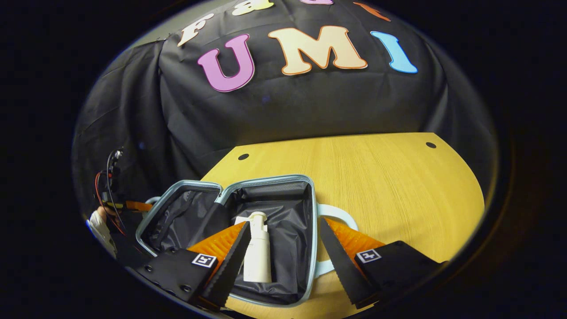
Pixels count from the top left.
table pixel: (376,177)
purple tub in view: false
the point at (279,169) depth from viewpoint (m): 0.509
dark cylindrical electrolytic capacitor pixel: not visible
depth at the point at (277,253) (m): 0.237
